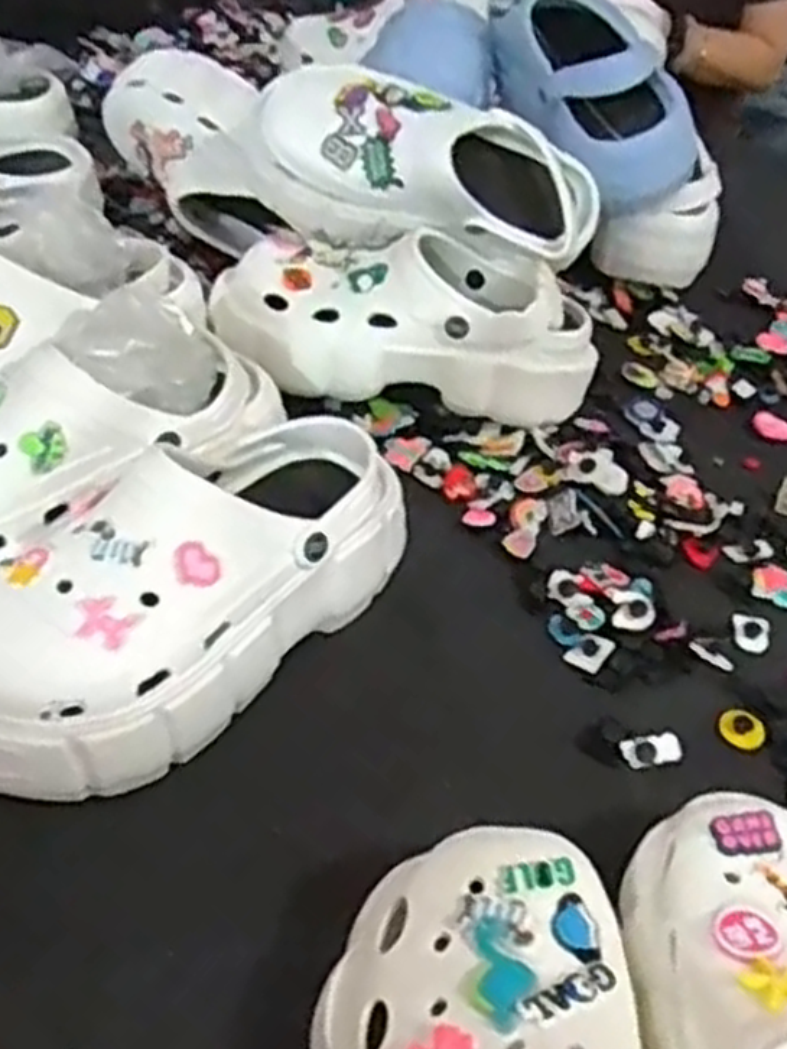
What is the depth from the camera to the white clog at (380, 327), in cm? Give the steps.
Edge pixels: (208, 295), (597, 350)
Physical span across the line of sight ~ 27.4 cm
Apparent span = sqrt((597 - 208)**2 + (350 - 295)**2) = 393 px
Focal length ~ 1040 px
Distance from the camera = focal length * physical span / apparent span = 1040 * 27.4 / 393 = 72.5 cm
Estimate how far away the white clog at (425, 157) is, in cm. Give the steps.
Edge pixels: (255, 122), (597, 226)
Physical span across the line of sight ~ 24.9 cm
Apparent span = sqrt((597 - 255)**2 + (226 - 122)**2) = 357 px
Distance from the camera = focal length * physical span / apparent span = 1040 * 24.9 / 357 = 72.5 cm
